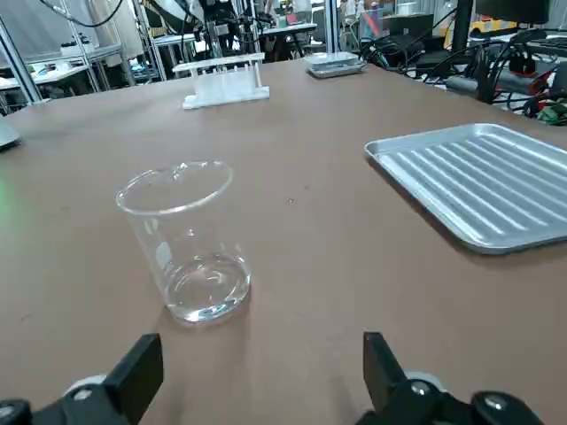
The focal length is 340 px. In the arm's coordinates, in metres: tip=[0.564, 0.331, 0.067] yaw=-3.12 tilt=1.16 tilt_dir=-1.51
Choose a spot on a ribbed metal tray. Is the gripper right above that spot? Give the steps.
Ribbed metal tray: pixel (491, 181)
Going straight down, the gripper lands at: (282, 413)
Error right in the picture ≈ 0.227 m
Error up in the picture ≈ 0.229 m
Picture right, in the arm's axes = (cos(yaw), sin(yaw)) = (cos(-3.12), sin(-3.12)) = (-1.000, -0.022)
Picture up, in the arm's axes = (-sin(yaw), cos(yaw)) = (0.022, -1.000)
Move = error right * picture right + error up * picture up = 0.227 * (-1.000, -0.022) + 0.229 * (0.022, -1.000) = (-0.222, -0.234) m
Goal = tip + move = (0.564, 0.331) + (-0.222, -0.234) = (0.342, 0.097) m
Length of the move = sqrt((-0.222)^2 + (-0.234)^2) = 0.323 m
Lined up (within 0.02 m)? 0.323 >= 0.02, so no
